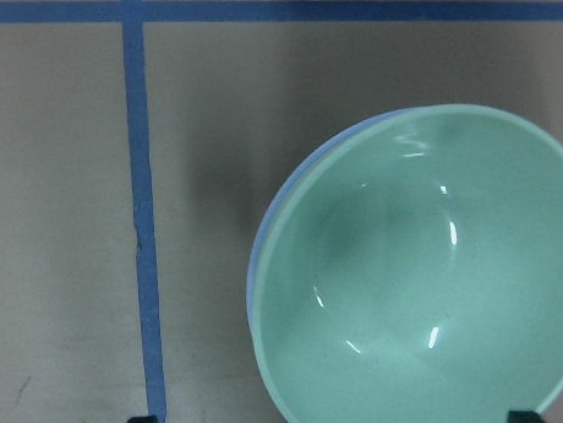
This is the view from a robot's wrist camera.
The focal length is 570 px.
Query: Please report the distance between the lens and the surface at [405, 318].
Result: 0.296 m or so.
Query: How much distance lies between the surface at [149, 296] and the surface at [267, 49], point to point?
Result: 0.139 m or so.
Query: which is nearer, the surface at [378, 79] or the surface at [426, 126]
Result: Going with the surface at [426, 126].
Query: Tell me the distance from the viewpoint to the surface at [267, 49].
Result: 0.284 m.
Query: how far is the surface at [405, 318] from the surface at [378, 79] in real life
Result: Around 0.125 m, point to point.
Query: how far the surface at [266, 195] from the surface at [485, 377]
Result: Best guess: 0.139 m.
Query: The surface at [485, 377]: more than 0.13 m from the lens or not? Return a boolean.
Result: True
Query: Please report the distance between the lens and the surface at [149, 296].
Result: It's roughly 0.296 m from the lens.
